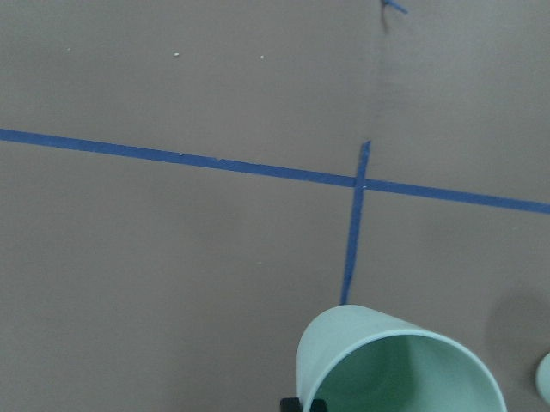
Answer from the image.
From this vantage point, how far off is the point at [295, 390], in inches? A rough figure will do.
14 inches

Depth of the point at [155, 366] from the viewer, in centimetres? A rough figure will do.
35 centimetres

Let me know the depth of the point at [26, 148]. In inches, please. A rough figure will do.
14 inches

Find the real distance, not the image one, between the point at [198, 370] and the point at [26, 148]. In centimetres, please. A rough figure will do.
25 centimetres

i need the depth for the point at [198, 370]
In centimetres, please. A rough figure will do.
35 centimetres

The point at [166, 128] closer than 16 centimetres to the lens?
no

